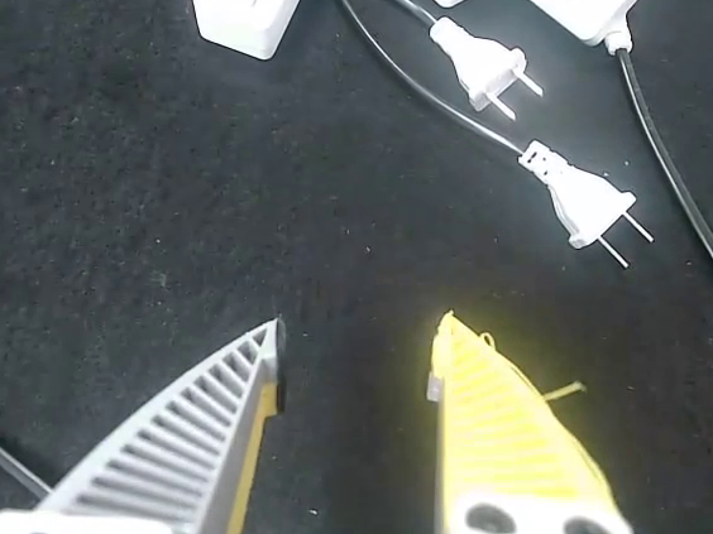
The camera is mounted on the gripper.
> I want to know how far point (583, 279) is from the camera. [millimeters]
198
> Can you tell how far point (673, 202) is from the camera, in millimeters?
214
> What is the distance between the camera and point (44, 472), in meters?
0.153
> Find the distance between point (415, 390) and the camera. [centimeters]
17.6
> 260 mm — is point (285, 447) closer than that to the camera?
yes
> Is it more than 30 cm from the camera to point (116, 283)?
no
